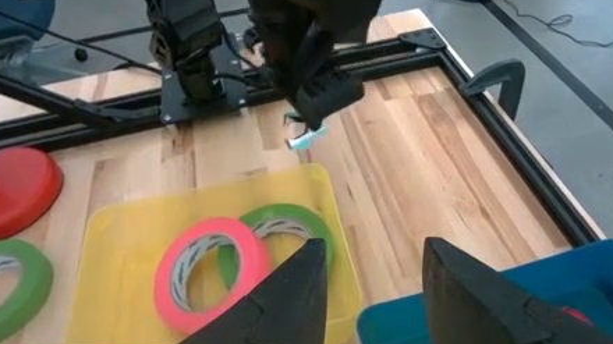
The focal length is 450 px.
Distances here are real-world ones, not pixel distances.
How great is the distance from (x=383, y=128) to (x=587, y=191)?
4.202 feet

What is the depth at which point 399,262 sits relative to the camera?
47.2 centimetres

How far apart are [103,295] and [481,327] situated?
477 millimetres

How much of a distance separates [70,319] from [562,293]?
1.504ft

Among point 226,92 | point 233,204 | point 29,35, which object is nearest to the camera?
point 233,204

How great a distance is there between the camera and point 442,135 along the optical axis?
1.952 feet

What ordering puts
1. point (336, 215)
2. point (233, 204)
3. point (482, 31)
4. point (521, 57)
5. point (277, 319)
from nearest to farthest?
point (277, 319) → point (336, 215) → point (233, 204) → point (521, 57) → point (482, 31)

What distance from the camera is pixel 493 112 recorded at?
59.6 centimetres

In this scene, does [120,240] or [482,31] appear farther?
[482,31]

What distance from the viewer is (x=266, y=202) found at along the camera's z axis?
0.528 m

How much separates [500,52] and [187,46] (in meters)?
1.987

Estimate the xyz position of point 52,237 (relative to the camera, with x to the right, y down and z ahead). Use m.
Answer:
(-0.305, 0.079, 0.561)

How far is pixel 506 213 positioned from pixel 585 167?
4.519 ft

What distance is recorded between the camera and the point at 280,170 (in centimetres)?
53.0

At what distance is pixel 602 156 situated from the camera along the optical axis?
5.361 feet

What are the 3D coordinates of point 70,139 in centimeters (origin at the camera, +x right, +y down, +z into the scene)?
(-33.7, -4.5, 66.9)

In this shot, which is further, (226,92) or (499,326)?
(226,92)

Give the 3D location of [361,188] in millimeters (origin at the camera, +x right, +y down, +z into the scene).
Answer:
(68, 21, 550)

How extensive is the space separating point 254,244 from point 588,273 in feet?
1.046

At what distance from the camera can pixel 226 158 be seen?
0.617 m

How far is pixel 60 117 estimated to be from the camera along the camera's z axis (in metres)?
0.690

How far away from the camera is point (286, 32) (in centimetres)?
40.8

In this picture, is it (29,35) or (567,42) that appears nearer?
(29,35)
